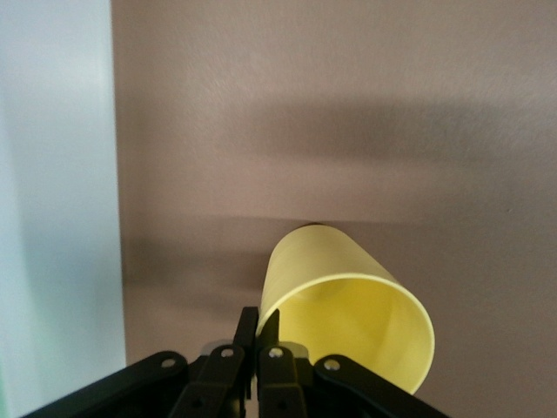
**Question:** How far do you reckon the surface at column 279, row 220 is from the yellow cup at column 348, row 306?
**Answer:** Around 68 mm, point to point.

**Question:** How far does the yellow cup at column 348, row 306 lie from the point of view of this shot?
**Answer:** The yellow cup at column 348, row 306 sits about 209 mm away.

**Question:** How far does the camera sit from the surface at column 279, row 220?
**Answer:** Roughly 213 mm.

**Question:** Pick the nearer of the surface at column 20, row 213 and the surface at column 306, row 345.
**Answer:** The surface at column 306, row 345 is closer to the camera.

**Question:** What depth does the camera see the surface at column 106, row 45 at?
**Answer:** I'd say 187 mm.

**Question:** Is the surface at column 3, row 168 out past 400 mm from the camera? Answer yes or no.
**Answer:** no

